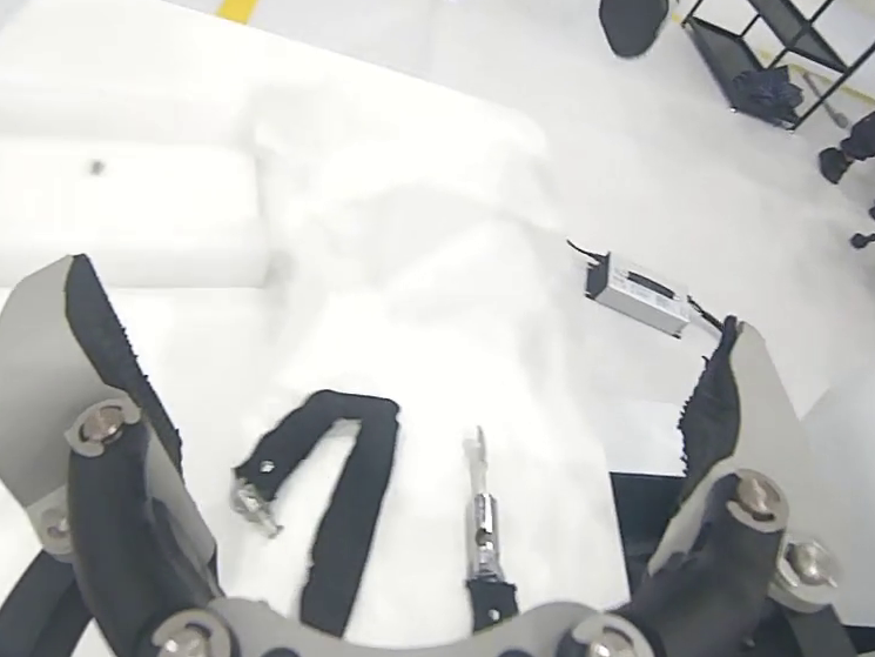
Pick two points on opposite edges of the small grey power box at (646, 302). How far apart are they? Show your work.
Actual size ≈ 29.2 cm
Opposite edges: (589, 269), (686, 325)
Apparent size = √((686 − 589)² + (325 − 269)²) = 112 px
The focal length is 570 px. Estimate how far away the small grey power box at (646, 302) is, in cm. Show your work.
Distance from the camera = focal length × actual size / apparent size = 570 × 29.2 / 112 = 148.6 cm
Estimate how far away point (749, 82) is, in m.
2.54
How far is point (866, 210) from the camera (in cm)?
234.1
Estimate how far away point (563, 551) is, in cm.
39.9
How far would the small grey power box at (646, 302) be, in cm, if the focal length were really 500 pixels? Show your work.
Distance from the camera = focal length × actual size / apparent size = 500 × 29.2 / 112 = 130.4 cm
